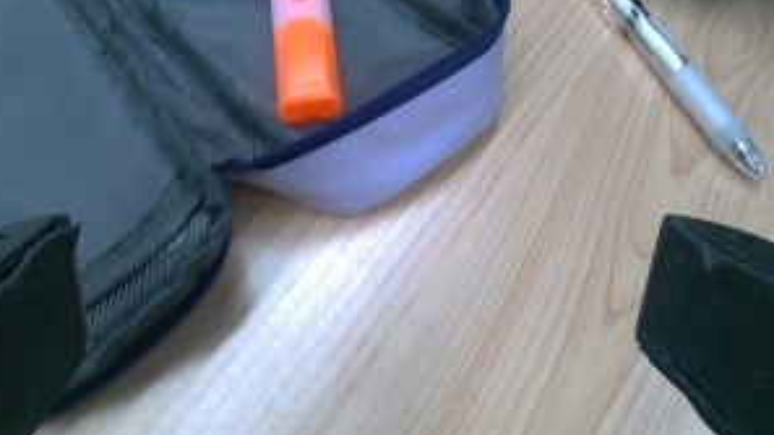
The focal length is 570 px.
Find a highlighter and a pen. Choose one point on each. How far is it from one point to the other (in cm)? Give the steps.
Highlighter: at (301, 19), depth ≈ 22.5 cm
Pen: at (673, 58), depth ≈ 22.9 cm
Offset across the image ≈ 15.2 cm
Depth offset = 22.9 − 22.5 = 0.4 cm
Straight-line distance = √(offset across the image² + depth offset²) = √(15.2² + 0.4²) = 15.2 cm
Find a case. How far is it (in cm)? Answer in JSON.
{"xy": [35, 97], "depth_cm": 19.8}
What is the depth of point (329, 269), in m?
0.196
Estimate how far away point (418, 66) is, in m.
0.225
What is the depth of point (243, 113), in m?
0.218
